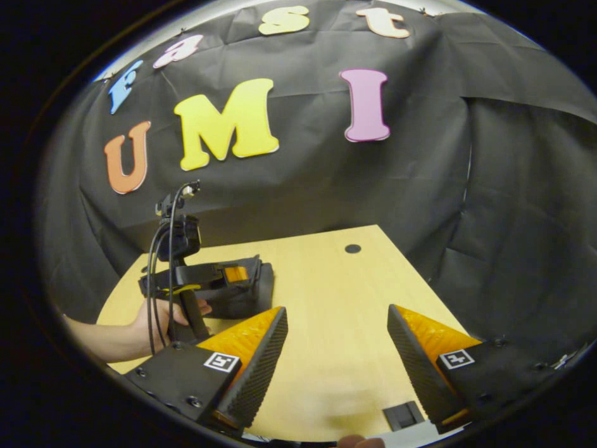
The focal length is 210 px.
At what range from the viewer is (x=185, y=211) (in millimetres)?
713

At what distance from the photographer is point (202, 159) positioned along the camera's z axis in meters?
0.639

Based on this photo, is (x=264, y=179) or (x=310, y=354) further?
(x=264, y=179)

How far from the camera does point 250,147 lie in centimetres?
62.4

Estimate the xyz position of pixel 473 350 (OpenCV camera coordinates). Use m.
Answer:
(0.078, 0.069, 0.051)

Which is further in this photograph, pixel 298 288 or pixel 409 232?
pixel 409 232

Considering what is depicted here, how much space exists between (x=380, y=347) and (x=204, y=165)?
0.778 meters

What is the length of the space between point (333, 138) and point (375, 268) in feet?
1.576

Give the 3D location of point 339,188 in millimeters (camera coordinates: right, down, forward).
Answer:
(140, -141, 693)

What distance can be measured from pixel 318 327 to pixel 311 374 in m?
0.132

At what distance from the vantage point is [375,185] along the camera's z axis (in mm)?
689

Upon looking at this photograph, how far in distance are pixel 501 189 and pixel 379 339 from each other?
0.768 m

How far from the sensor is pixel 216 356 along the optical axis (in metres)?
0.074

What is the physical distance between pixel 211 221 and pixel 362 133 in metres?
0.644

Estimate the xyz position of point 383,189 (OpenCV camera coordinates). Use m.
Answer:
(0.306, -0.148, 0.696)

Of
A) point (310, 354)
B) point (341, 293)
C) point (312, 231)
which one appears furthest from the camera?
point (312, 231)

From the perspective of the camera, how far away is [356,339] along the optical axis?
0.343 metres

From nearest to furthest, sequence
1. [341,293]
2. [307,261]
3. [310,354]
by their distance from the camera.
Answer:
[310,354] < [341,293] < [307,261]

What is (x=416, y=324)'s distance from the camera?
99 mm

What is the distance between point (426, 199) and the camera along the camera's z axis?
68.9cm

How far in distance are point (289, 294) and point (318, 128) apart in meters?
0.567

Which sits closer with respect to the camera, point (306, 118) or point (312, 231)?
point (306, 118)

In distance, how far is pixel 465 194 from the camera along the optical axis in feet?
2.158
